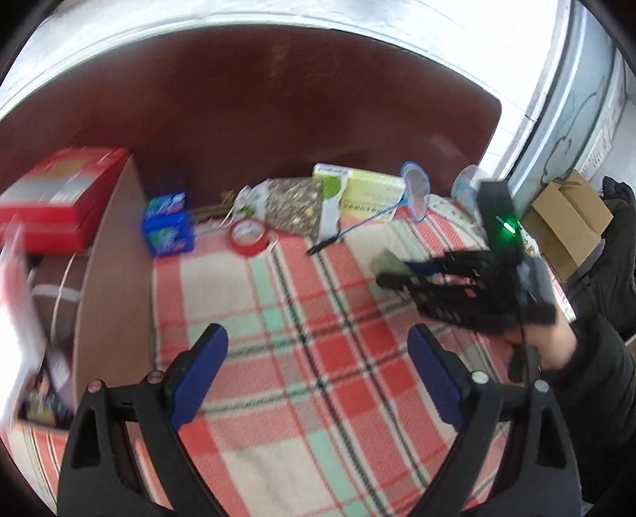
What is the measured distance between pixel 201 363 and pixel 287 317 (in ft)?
0.50

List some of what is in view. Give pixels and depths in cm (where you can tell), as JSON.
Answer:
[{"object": "plastic cup", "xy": [465, 187], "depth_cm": 36.4}, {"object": "seed bag", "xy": [296, 204], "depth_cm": 26.2}, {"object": "yellow-green carton", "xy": [369, 187], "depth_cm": 28.5}, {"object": "red box", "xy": [60, 198]}, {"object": "brown carton", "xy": [568, 223]}, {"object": "blue pack", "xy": [169, 229], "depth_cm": 21.6}]

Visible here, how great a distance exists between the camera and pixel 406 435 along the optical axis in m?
0.17

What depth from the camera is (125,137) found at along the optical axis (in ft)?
0.54

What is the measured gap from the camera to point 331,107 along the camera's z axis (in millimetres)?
225

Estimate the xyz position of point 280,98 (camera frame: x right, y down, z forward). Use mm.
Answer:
(-38, -161, 201)

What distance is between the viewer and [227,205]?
27.7cm

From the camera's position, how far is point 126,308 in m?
0.15

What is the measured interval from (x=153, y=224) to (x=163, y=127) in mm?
100

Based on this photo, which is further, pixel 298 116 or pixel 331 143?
pixel 331 143

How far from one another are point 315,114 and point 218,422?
308 mm

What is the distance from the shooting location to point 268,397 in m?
0.18

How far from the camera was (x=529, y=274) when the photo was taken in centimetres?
12.1

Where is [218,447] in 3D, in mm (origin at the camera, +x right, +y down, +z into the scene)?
(-82, 152, 144)

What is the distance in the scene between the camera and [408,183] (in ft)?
1.05

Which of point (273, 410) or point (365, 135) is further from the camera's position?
point (365, 135)

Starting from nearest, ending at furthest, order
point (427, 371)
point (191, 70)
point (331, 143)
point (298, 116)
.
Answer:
point (427, 371)
point (191, 70)
point (298, 116)
point (331, 143)

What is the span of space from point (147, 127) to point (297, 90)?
15.5 centimetres
